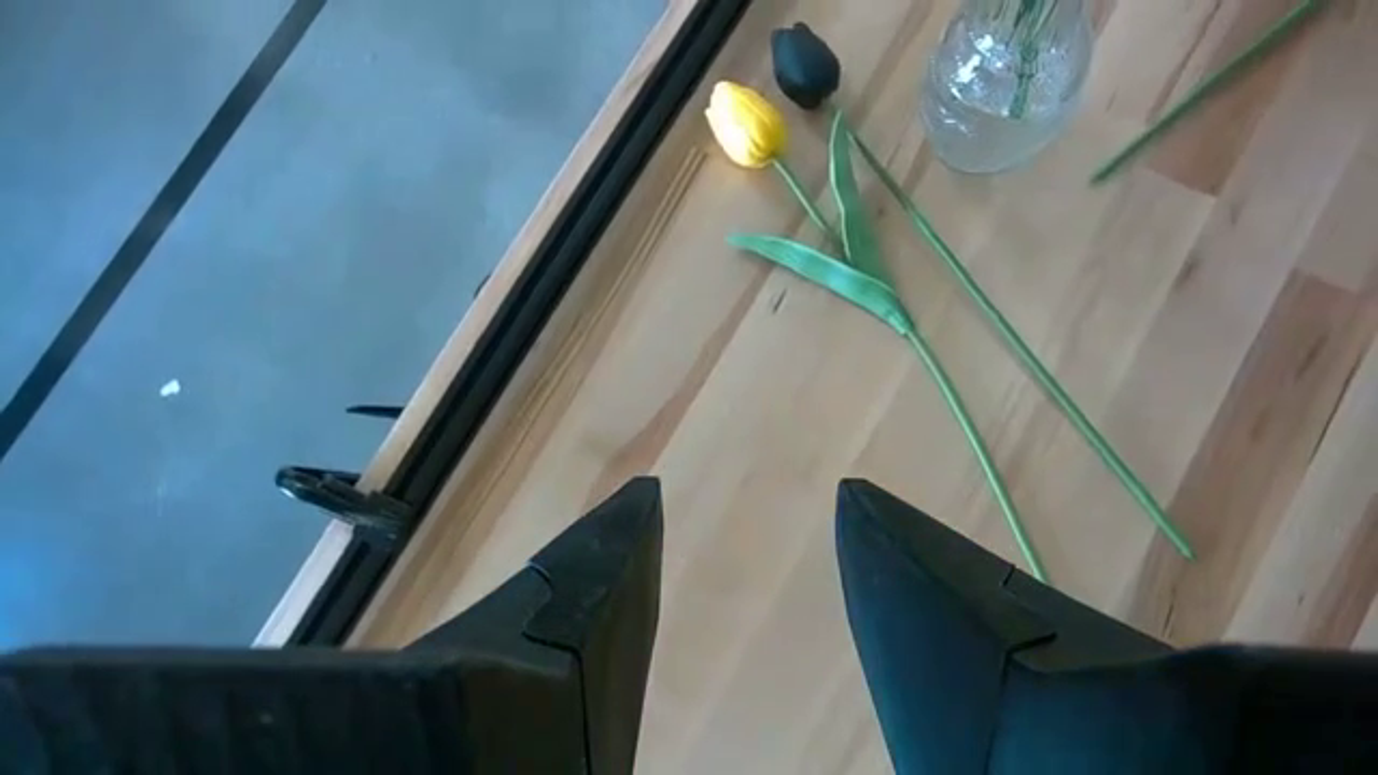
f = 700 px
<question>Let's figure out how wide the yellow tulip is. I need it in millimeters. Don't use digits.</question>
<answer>Thirty-four millimetres</answer>
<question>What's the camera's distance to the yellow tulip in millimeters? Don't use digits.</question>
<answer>Three hundred sixty-seven millimetres</answer>
